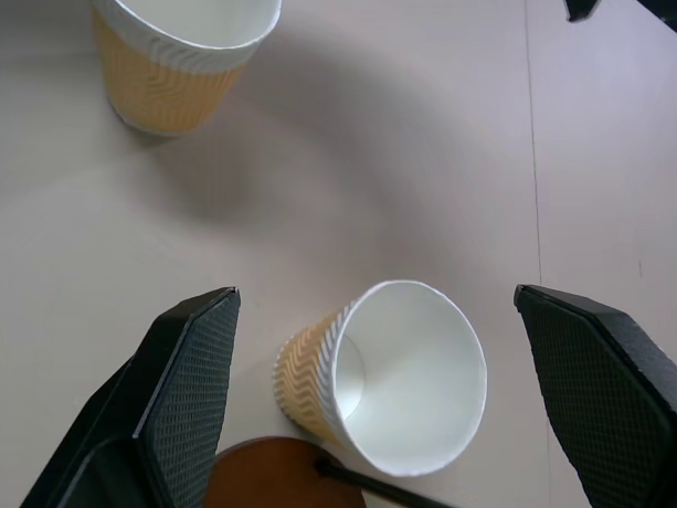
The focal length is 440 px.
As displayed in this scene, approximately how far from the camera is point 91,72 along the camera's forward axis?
8.88 inches

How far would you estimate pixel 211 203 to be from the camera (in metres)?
0.240

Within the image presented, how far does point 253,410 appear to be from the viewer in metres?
0.225

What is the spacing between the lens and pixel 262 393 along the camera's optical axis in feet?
0.755

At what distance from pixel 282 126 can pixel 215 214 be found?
2.95 inches

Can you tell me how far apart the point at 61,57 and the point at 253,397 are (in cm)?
20.2

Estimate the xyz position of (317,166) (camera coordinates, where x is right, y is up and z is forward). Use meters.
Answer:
(-0.014, 0.056, 0.280)

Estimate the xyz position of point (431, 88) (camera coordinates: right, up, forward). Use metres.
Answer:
(0.075, 0.134, 0.355)

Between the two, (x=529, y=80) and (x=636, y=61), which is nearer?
(x=529, y=80)

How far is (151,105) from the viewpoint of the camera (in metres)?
0.202

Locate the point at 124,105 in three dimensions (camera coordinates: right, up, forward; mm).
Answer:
(-105, 73, 211)

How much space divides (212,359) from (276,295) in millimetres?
163

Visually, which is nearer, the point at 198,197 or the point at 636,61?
the point at 198,197

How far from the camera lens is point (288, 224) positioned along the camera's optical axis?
0.853ft

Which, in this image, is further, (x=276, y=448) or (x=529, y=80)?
(x=529, y=80)

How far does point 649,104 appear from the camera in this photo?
0.563 m

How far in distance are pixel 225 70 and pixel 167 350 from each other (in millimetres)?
146

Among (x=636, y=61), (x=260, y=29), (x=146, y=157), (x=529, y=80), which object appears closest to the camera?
(x=260, y=29)

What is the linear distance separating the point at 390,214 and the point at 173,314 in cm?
23.4

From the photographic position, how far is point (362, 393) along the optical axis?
0.250 m

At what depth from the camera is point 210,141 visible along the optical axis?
0.815ft

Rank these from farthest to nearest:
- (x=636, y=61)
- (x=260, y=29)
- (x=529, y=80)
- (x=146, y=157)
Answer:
(x=636, y=61) > (x=529, y=80) > (x=146, y=157) > (x=260, y=29)

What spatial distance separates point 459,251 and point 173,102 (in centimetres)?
22.0
